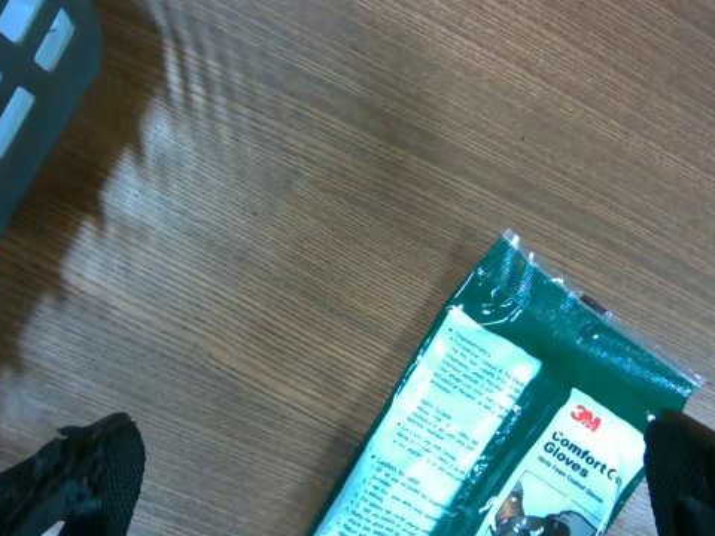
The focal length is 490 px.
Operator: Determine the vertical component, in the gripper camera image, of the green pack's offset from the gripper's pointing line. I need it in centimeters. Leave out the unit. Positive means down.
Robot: +11.1
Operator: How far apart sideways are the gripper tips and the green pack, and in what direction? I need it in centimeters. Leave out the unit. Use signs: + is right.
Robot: +5.2
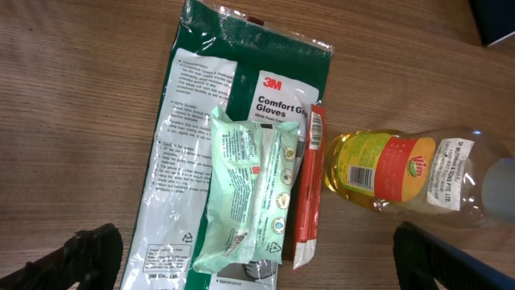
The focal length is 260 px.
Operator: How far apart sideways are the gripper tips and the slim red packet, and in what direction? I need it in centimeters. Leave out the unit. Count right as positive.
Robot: +4.4
